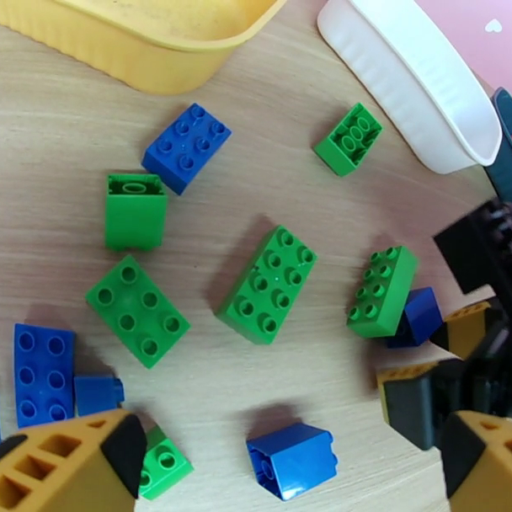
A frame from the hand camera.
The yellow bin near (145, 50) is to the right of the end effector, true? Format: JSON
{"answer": false}
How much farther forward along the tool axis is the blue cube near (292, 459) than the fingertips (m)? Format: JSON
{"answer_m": 0.043}
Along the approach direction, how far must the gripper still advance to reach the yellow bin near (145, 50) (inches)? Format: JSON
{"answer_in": 5.0}
